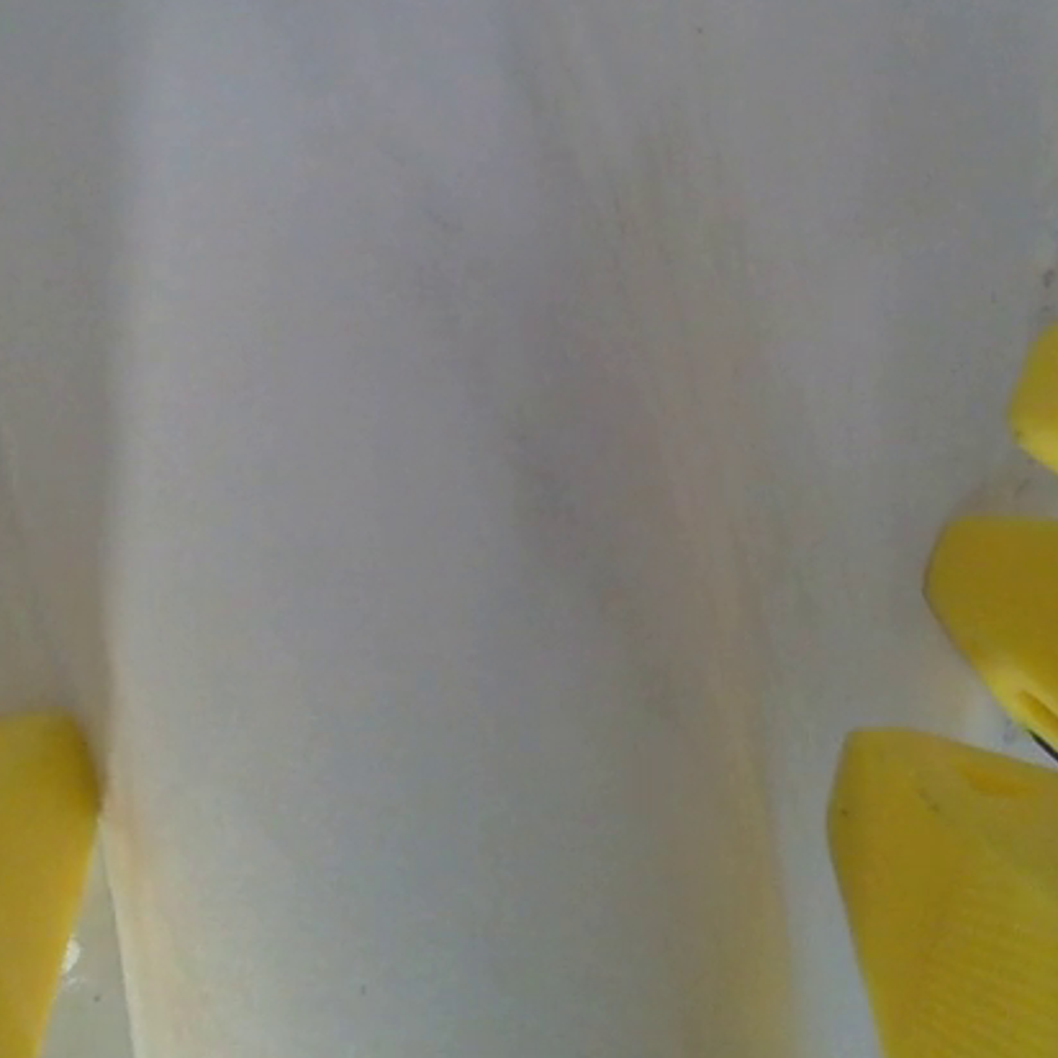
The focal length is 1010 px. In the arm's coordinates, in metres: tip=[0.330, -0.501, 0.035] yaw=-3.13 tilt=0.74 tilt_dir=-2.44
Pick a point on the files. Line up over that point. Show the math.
Files: at (458, 312)
Going straight down, the gripper lands at: (368, 720)
Gap right in the picture ≈ 0.011 m
Gap up in the picture ≈ 0.045 m
Picture right, in the arm's axes = (cos(yaw), sin(yaw)) = (cos(-3.13), sin(-3.13)) = (-1.000, -0.012)
Picture up, in the arm's axes = (-sin(yaw), cos(yaw)) = (0.012, -1.000)
Move = gap right · picture right + gap up · picture up = 0.011 · (-1.000, -0.012) + 0.045 · (0.012, -1.000) = (-0.010, -0.045) m
Goal = tip + move = (0.330, -0.501) + (-0.010, -0.045) = (0.320, -0.546) m
Distance to move = √((-0.010)² + (-0.045)²) = 0.046 m
Lined up to begin with (within 0.02 m)? 0.046 ≥ 0.02, so no
